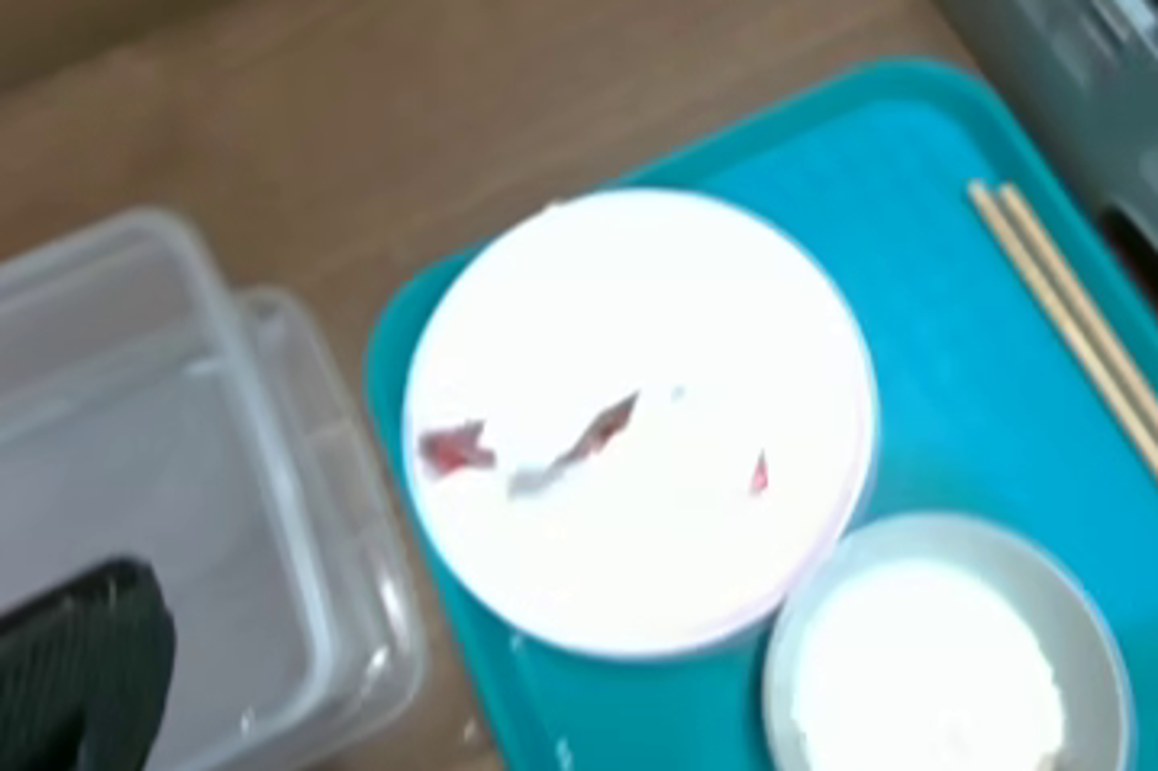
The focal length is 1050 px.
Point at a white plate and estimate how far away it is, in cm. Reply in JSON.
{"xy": [646, 291], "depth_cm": 44.8}
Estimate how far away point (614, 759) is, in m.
0.389
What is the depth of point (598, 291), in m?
0.448
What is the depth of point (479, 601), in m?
0.409
